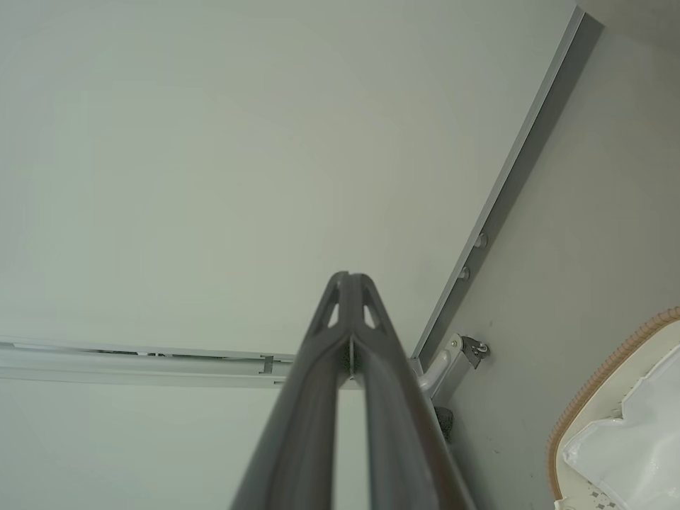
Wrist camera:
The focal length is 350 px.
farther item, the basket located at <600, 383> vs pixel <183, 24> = Pixel <183, 24>
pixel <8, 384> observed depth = 0.640 m
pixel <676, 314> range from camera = 0.278 m
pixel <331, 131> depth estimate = 0.575 m
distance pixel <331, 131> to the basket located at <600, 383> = 0.495 m
